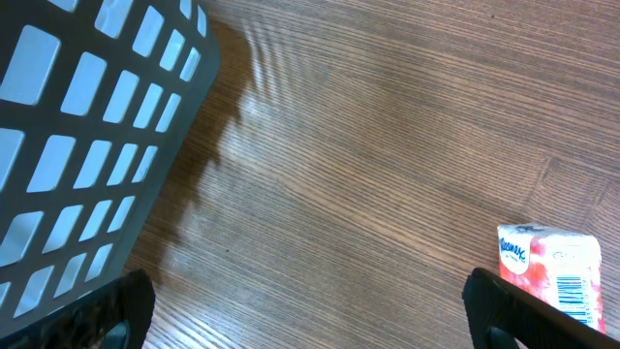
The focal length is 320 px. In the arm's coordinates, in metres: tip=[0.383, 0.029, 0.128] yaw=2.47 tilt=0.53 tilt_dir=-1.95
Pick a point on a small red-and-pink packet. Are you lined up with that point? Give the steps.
Small red-and-pink packet: pixel (549, 256)
Spot straight below the gripper: (341, 231)
Gap right in the picture ≈ 0.113 m
Gap up in the picture ≈ -0.004 m
Picture right, in the arm's axes = (cos(yaw), sin(yaw)) = (cos(2.47), sin(2.47)) = (-0.783, 0.622)
Picture up, in the arm's axes = (-sin(yaw), cos(yaw)) = (-0.622, -0.783)
Move = gap right × picture right + gap up × picture up = 0.113 × (-0.783, 0.622) + (-0.004) × (-0.622, -0.783) = (-0.086, 0.073) m
Target = tip + move = (0.383, 0.029) + (-0.086, 0.073) = (0.297, 0.102) m
Length of the move = √((-0.086)² + 0.073²) = 0.113 m
Lined up (within 0.02 m)? 0.113 ≥ 0.02, so no
